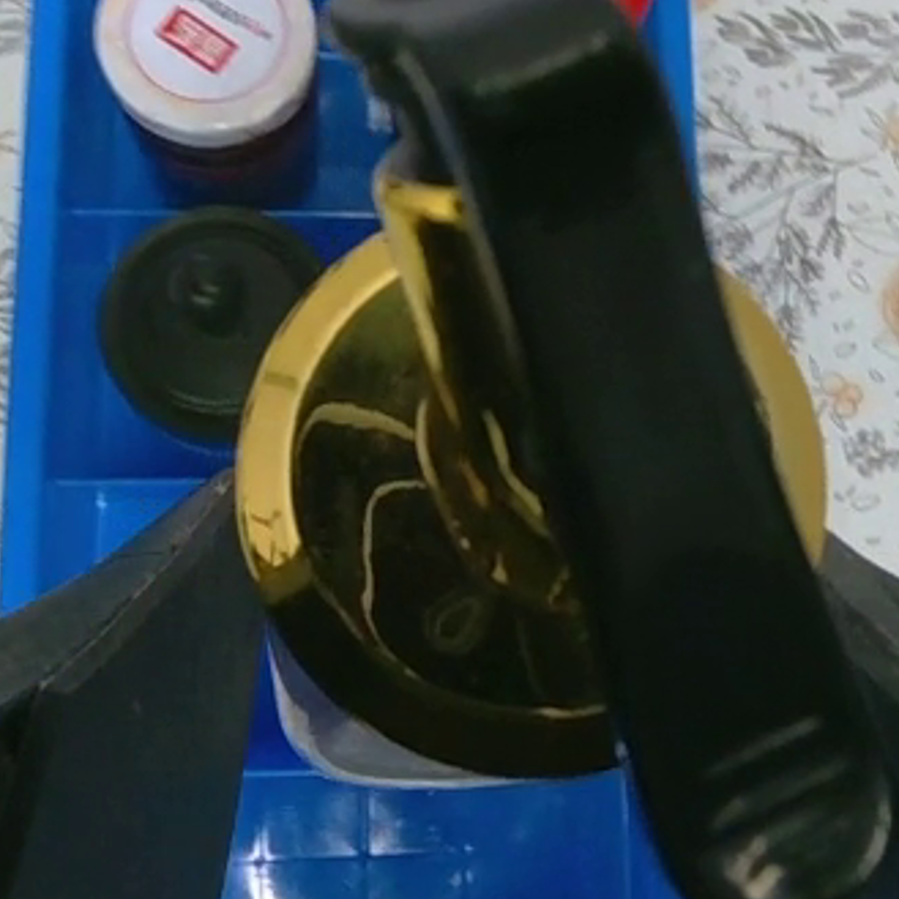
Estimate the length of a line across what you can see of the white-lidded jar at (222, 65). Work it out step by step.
Actual span ≈ 5.9 cm
Endpoints: (100, 59), (316, 70)
Span in pixels = √((316 - 100)² + (70 - 59)²) = 216 px
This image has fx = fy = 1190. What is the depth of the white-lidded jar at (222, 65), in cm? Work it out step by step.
Distance = focal length · actual span / span in pixels = 1190 · 5.9 / 216 = 32.5 cm
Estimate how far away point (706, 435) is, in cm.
7.2
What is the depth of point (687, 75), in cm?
36.6
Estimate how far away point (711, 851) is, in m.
0.072
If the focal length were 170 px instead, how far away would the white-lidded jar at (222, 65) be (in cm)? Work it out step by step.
Distance = focal length · actual span / span in pixels = 170 · 5.9 / 216 = 4.6 cm
